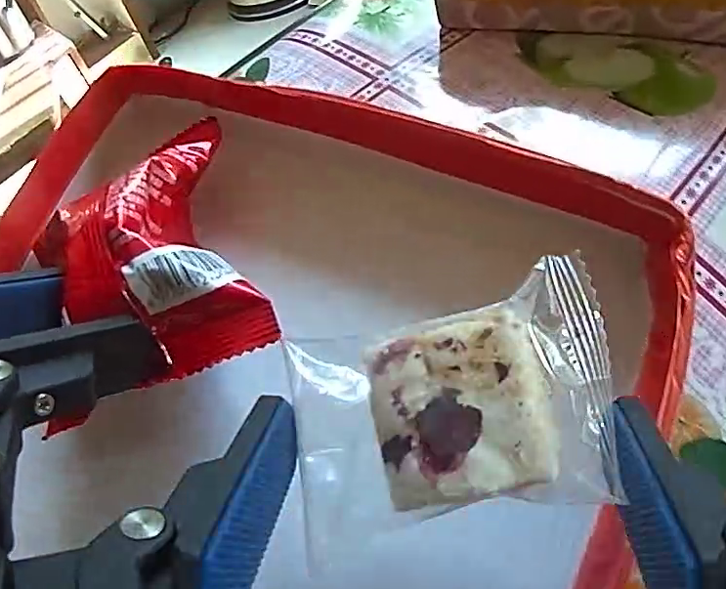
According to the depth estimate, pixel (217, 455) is 160 millimeters from the camera.
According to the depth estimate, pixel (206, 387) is 169 millimeters from the camera.
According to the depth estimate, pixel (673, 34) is 196 millimeters from the camera.
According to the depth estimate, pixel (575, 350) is 103 millimeters from the camera.
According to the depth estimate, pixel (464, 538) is 139 millimeters from the camera.
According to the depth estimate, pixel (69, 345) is 121 millimeters from the camera.
